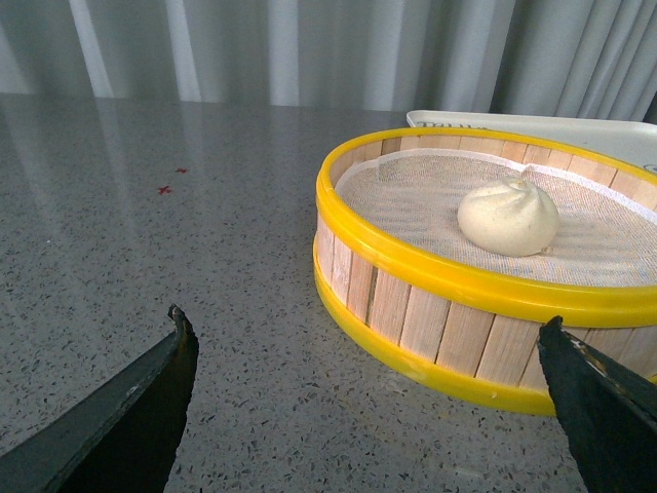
<question>The spot at x=501, y=76 and the spot at x=89, y=295: which of them is farther from the lens?
A) the spot at x=89, y=295
B) the spot at x=501, y=76</question>
<answer>B</answer>
<question>In this picture, how far from the camera is the spot at x=552, y=29?
A) 1.008 m
B) 1.666 m
C) 0.610 m</question>
<answer>C</answer>
<question>Of the spot at x=418, y=96 and the spot at x=76, y=256, which is a longer way from the camera?
A) the spot at x=76, y=256
B) the spot at x=418, y=96</question>
<answer>B</answer>
